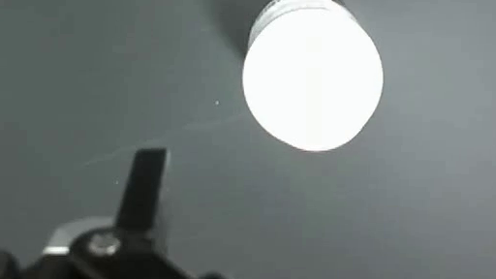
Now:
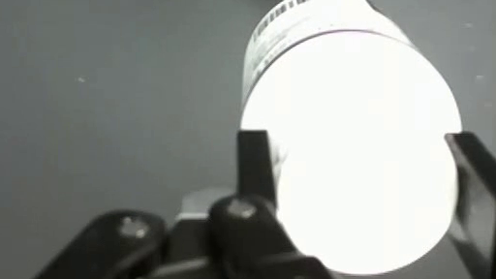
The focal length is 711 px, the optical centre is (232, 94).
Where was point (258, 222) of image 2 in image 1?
on the gripper
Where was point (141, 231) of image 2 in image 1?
on the gripper
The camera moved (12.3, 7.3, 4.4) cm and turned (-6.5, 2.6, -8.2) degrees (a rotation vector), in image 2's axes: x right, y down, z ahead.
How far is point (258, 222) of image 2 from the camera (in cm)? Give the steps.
Same point in image 1: it moves with the camera, so can't triangulate
Depth by eye ~ 12.2 cm
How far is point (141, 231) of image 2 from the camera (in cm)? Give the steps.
Same point in image 1: it moves with the camera, so can't triangulate
Depth by eye ~ 11.7 cm
